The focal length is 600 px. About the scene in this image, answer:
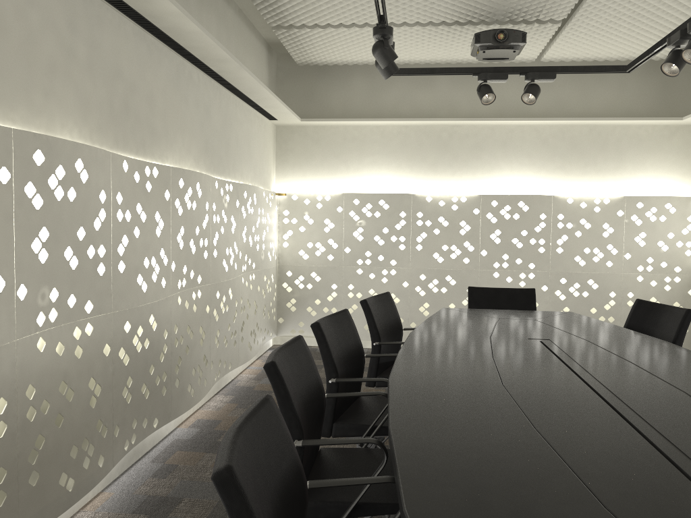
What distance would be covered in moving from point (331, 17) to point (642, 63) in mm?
1922

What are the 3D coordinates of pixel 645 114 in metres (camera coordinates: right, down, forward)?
(2.56, -1.23, 5.10)

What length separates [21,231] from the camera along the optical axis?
187cm

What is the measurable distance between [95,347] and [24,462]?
529 millimetres

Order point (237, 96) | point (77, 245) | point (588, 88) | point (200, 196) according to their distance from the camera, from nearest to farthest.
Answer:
point (77, 245), point (200, 196), point (237, 96), point (588, 88)

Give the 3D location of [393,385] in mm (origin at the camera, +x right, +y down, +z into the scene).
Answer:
(142, 377, 1785)

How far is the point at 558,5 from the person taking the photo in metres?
3.67

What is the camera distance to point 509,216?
528 centimetres

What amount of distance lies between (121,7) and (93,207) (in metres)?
0.89

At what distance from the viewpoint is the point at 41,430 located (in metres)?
1.99

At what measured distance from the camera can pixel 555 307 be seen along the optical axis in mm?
5143

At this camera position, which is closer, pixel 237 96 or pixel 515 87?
pixel 237 96

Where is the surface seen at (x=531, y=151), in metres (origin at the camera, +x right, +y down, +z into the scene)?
(1.62, -0.94, 5.23)

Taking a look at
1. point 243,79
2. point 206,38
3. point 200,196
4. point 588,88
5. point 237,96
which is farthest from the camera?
point 588,88

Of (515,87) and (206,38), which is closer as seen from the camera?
(206,38)

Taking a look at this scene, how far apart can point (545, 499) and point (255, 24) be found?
14.3 ft

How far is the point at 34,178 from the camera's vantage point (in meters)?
1.92

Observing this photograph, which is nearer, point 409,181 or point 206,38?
point 206,38

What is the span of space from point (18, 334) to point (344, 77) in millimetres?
4104

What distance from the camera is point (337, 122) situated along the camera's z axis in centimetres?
523

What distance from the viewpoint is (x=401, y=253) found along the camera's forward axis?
5.27 meters

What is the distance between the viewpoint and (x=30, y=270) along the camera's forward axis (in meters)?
1.92

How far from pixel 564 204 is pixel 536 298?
0.83 m
